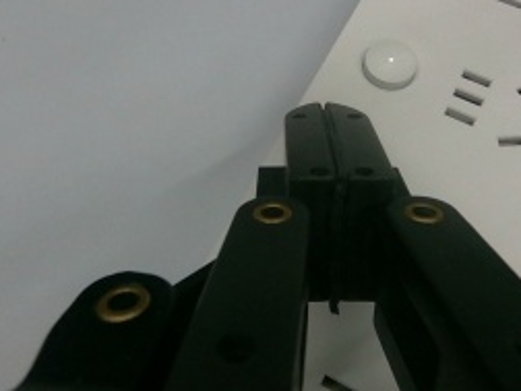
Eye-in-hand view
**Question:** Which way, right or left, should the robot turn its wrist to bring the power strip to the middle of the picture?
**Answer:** Right

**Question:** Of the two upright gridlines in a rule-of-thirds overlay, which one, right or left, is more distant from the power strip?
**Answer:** Left

